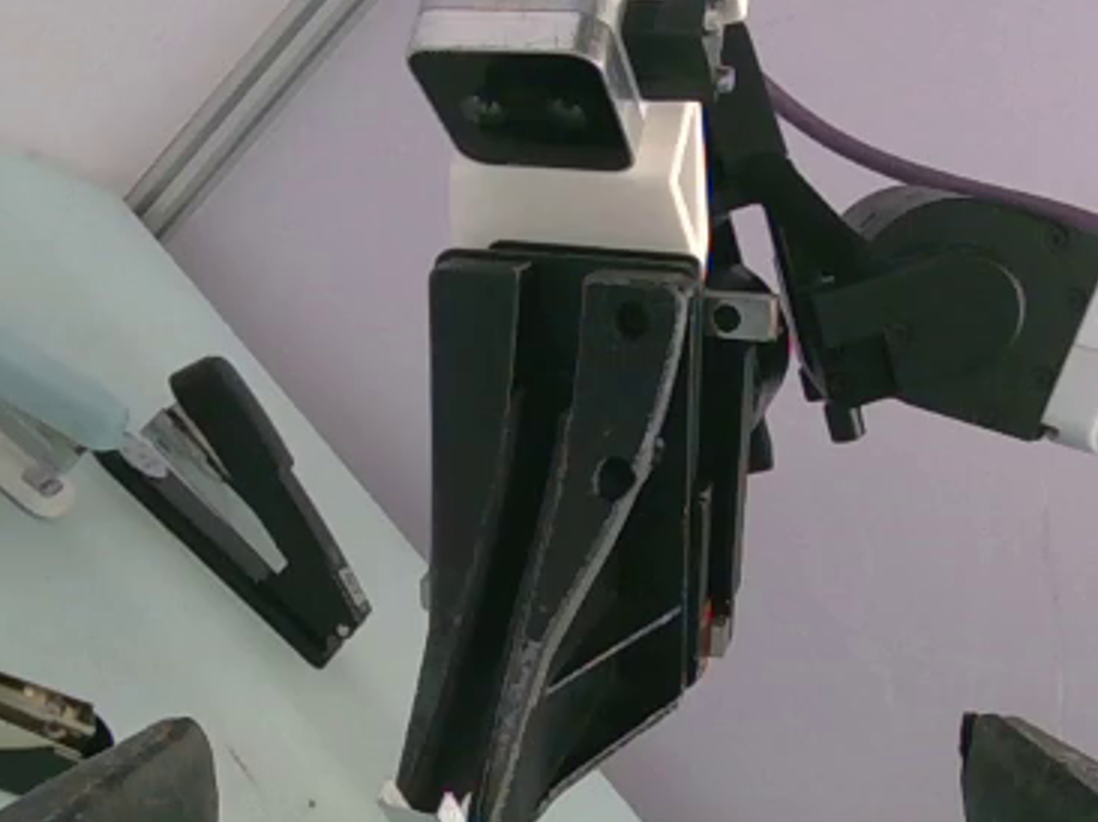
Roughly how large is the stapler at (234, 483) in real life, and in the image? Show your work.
Physical size ≈ 13.4 cm
Edges: (162, 411), (364, 613)
Apparent size = sqrt((364 - 162)^2 + (613 - 411)^2) = 286 px
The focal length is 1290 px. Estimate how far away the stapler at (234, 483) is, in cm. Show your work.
Distance = focal length * physical size / apparent size = 1290 * 13.4 / 286 = 60.4 cm
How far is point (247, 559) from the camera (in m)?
0.620
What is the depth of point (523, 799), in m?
0.257
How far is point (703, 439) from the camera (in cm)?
29.8
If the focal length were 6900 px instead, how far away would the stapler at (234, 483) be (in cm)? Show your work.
Distance = focal length * physical size / apparent size = 6900 * 13.4 / 286 = 323.3 cm
